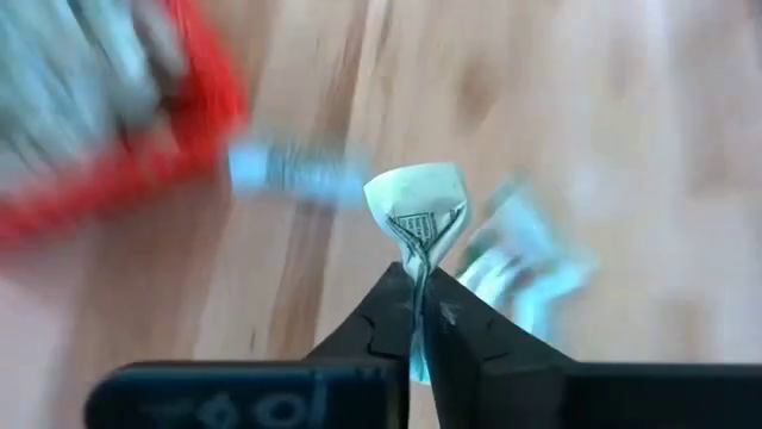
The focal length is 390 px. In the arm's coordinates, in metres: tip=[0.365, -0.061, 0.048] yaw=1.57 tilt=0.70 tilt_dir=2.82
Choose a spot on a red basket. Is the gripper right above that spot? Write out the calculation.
Red basket: at (97, 191)
Where the gripper would land: (377, 302)
Gap right in the image ≈ -0.104 m
Gap up in the image ≈ 0.035 m
Image right, in the arm's axes = (cos(yaw), sin(yaw)) = (cos(1.57), sin(1.57)) = (0.001, 1.000)
Image up, in the arm's axes = (-sin(yaw), cos(yaw)) = (-1.000, 0.001)
Move = gap right × image right + gap up × image up = -0.104 × (0.001, 1.000) + 0.035 × (-1.000, 0.001) = (-0.035, -0.104) m
New position = tip + move = (0.365, -0.061) + (-0.035, -0.104) = (0.330, -0.165) m
Distance to move = √((-0.035)² + (-0.104)²) = 0.110 m
Lined up (within 0.02 m)? 0.110 ≥ 0.02, so no
